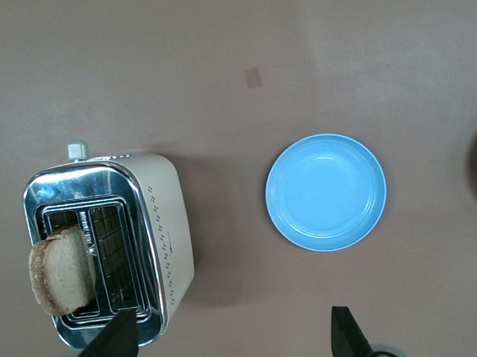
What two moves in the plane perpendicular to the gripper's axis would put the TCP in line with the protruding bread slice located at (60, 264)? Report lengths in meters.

Move the gripper 0.222 meters to the left and 0.045 meters down.

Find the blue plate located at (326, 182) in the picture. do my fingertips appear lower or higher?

In the picture, the fingertips appear lower than the blue plate located at (326, 182).

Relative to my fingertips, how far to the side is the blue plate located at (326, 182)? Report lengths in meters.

Estimate: 0.127 meters to the right.

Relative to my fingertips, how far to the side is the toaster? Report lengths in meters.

Estimate: 0.149 meters to the left.

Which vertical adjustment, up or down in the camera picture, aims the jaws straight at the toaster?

Shift up, then it points at the toaster.

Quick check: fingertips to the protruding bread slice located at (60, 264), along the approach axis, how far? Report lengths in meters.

Estimated 0.215 meters.

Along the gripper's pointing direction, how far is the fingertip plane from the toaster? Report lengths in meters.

Around 0.229 meters forward.

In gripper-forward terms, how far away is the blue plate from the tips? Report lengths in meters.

Roughly 0.396 meters ahead of the tips.

